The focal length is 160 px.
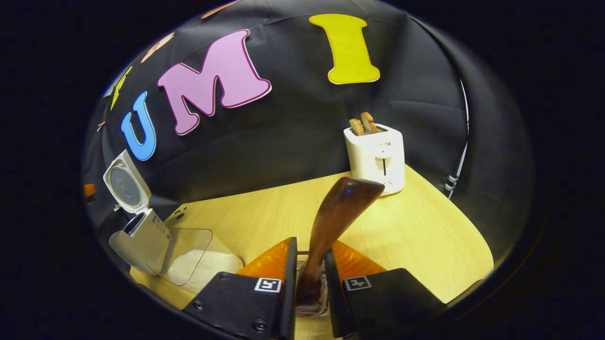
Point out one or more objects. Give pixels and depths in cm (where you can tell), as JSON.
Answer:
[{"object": "dark wooden spoon", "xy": [341, 205]}, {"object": "wooden table", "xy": [416, 236], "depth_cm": 18.9}, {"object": "cooker", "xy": [142, 241]}, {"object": "white toaster", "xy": [378, 156], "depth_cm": 25.9}, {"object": "wire chopstick holder", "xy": [315, 309]}]

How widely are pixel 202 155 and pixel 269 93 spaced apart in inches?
13.18

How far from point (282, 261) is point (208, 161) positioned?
50.8cm

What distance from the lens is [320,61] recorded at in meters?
0.281

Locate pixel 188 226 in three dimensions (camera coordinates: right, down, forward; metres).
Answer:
(-0.470, 0.241, 0.447)

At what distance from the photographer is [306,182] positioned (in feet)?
1.717

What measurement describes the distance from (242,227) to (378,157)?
39.7 centimetres

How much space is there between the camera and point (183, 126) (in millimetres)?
350

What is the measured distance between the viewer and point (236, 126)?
1.277 feet

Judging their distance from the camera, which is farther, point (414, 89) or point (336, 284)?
point (414, 89)

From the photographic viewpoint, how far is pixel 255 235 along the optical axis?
33.4 cm

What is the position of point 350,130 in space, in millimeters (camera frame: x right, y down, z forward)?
(132, -141, 395)

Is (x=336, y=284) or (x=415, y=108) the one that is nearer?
(x=336, y=284)

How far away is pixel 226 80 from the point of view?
11.36 inches

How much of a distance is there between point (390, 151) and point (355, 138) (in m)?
0.080

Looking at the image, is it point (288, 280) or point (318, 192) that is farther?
point (318, 192)

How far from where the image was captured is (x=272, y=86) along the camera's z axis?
1.063 ft

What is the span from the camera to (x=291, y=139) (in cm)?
43.3
